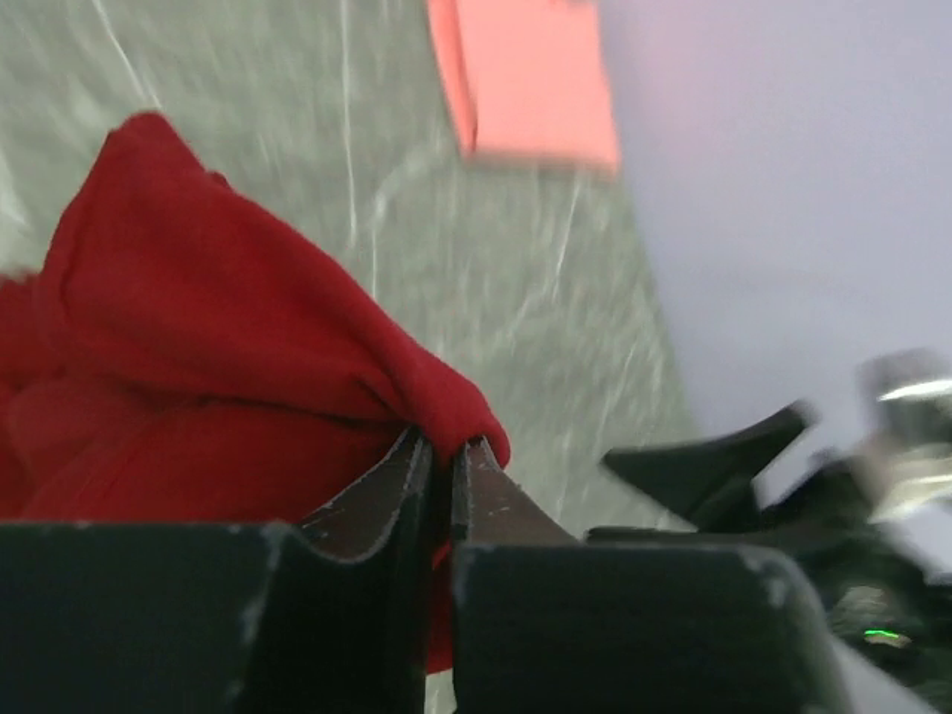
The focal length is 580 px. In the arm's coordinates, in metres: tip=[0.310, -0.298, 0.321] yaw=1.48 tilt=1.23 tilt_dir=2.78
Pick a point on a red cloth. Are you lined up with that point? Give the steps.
Red cloth: at (225, 374)
Going straight down, the gripper lands at: (186, 478)
Error right in the picture ~ -0.048 m, ignoring height (the point only appears right of the landing spot because of the viewpoint)
Error up in the picture ~ 0.013 m
Picture right, in the arm's axes = (cos(yaw), sin(yaw)) = (cos(1.48), sin(1.48)) = (0.091, 0.996)
Picture up, in the arm's axes = (-sin(yaw), cos(yaw)) = (-0.996, 0.091)
Move = error right * picture right + error up * picture up = -0.048 * (0.091, 0.996) + 0.013 * (-0.996, 0.091) = (-0.017, -0.047) m
New position = tip + move = (0.310, -0.298) + (-0.017, -0.047) = (0.293, -0.345) m
Distance to move = sqrt((-0.017)**2 + (-0.047)**2) = 0.050 m
Lined up (within 0.02 m)? 0.050 >= 0.02, so no
